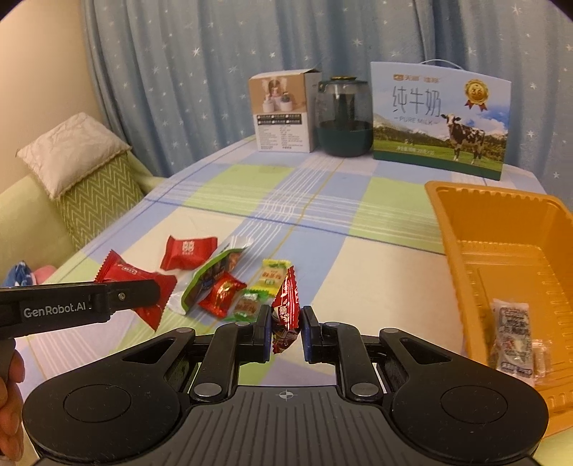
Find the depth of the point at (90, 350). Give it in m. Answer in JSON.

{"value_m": 0.224}

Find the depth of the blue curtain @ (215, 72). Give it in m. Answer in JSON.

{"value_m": 0.776}

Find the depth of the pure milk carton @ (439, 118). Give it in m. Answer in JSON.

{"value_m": 0.397}

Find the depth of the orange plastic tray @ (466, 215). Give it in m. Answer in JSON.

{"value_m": 0.265}

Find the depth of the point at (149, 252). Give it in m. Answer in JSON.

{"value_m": 0.356}

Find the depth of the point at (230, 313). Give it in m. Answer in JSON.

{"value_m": 0.249}

